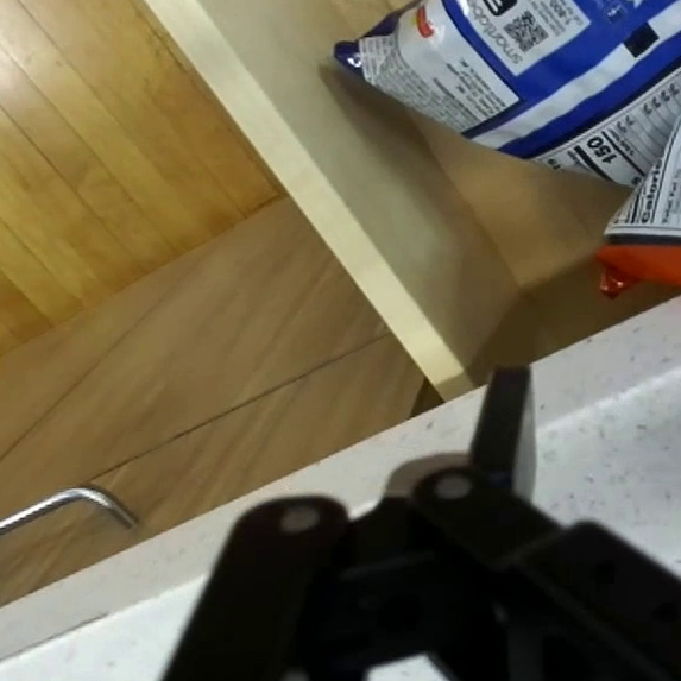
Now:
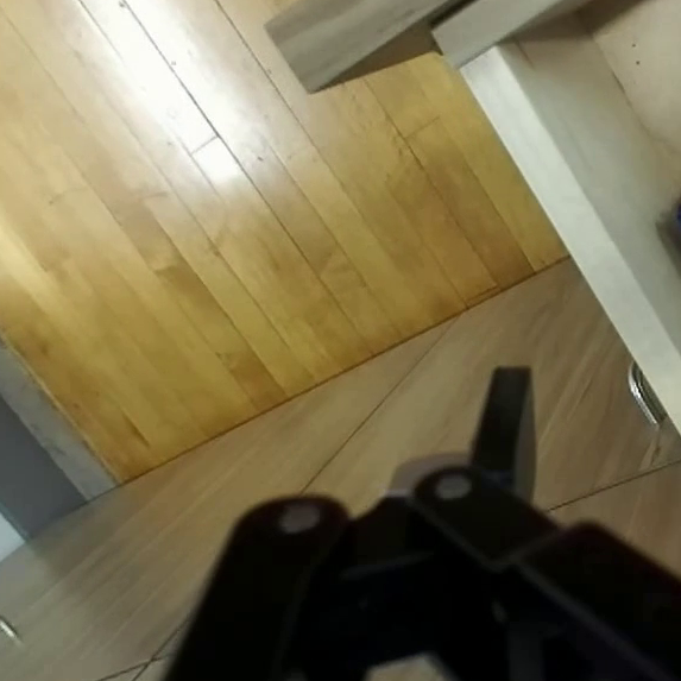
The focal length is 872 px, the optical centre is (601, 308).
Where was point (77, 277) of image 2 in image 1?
out of view
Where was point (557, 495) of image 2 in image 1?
[299, 375]
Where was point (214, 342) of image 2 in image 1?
out of view
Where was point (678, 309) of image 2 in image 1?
[338, 148]
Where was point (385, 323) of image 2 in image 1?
[158, 241]
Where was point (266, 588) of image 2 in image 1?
on the gripper
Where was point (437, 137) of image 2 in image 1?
hidden
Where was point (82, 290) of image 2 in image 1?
out of view
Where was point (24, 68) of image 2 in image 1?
out of view
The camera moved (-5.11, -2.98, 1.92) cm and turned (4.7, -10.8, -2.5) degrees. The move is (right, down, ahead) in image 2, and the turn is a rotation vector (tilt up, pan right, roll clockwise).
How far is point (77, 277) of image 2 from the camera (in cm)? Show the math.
Match in image 1: out of view, so can't triangulate
Estimated depth ≈ 131.0 cm
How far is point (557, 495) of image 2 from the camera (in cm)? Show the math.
Match in image 1: (299, 375)
Lens distortion: small
Corrected for the turn = (299, 375) rotated by (-4.7, 10.8, 2.5) degrees = (468, 434)
Parallax in x = 468 − 557 = -89 px
Pixels from centre = 468 − 601 = -133 px
Depth = (focal length × move right − pixels from centre × move ahead) / parallax = (872 × (-5.11) − (-133) × 1.92) / (-89) = (-4455.92 − (-255.36)) / (-89) = -4200.56 / (-89) = 47.2 cm
